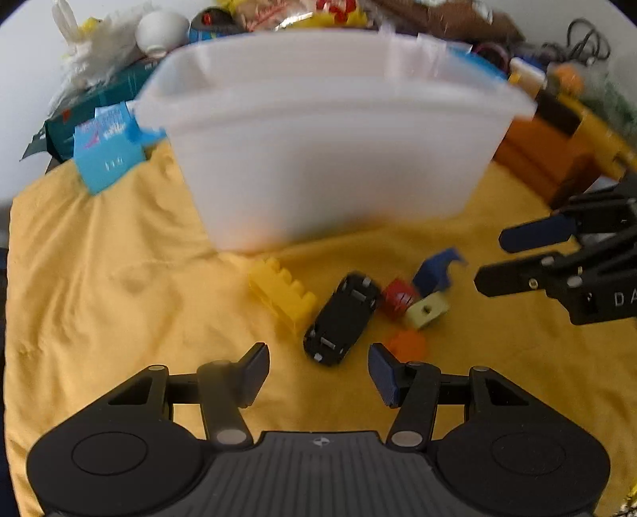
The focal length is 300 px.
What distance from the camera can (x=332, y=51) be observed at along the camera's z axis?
0.239m

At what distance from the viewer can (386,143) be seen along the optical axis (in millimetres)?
171

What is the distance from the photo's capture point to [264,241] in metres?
0.225

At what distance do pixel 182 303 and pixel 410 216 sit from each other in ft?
0.651

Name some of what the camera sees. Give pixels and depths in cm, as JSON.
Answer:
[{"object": "white bin", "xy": [331, 139], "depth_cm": 16.0}, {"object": "yellow brick", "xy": [284, 294], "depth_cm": 19.0}, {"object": "black toy car", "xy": [343, 318], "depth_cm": 19.1}]

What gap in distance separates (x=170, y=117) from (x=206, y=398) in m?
0.122

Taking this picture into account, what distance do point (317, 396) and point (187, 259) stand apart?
13.9 centimetres

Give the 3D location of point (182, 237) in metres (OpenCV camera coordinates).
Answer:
(-0.116, -0.038, 0.236)

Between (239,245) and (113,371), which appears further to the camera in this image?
(239,245)

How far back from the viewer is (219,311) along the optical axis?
0.199 m

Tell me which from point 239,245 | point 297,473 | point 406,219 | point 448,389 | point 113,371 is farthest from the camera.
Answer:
point 406,219

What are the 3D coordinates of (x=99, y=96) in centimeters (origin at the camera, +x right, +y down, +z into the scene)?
(-33.1, -28.1, 28.9)

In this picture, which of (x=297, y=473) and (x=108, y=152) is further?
(x=108, y=152)

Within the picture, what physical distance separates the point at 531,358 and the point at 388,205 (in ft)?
0.569

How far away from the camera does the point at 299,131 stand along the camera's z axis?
0.150 meters

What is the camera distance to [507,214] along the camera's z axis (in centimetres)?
27.0

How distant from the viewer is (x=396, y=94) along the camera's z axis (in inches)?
5.16

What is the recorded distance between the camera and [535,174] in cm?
28.9
